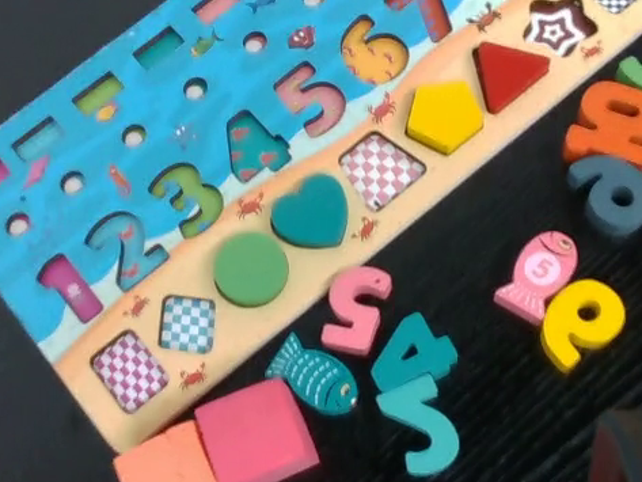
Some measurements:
Which is at less depth: the spot at [209, 15] or the spot at [497, 378]? The spot at [497, 378].
depth of the red triangle seen at [508, 73] Around 15.5 inches.
In this picture, how far from the camera is the spot at [213, 78]? Looks like 17.0 inches.
